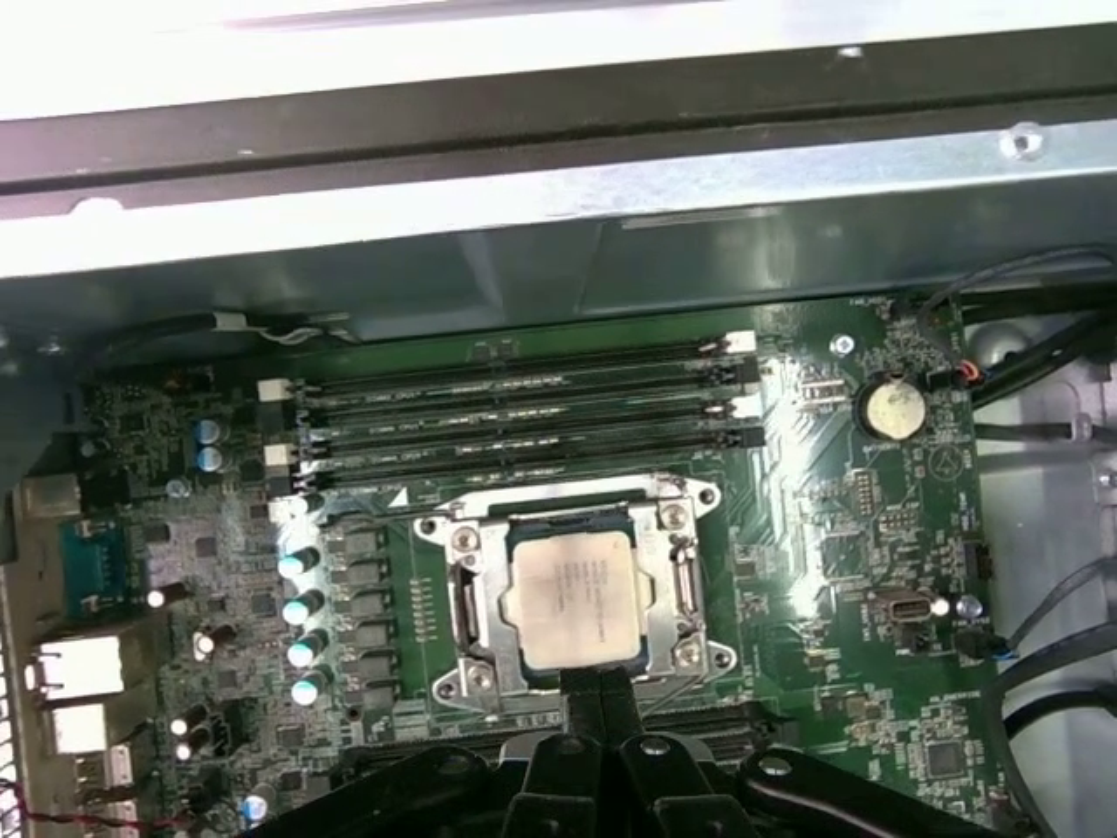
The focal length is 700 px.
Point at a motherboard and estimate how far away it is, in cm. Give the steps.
Location: (339, 557)
Edge pixels: (56, 574), (988, 557)
Span in pixels = sqrt((988 - 56)^2 + (574 - 557)^2) = 932 px
Physical span ≈ 30.6 cm
Distance = focal length * physical span / span in pixels = 700 * 30.6 / 932 = 23.0 cm
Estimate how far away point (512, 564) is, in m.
0.227
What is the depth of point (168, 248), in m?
0.084
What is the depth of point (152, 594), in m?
0.218
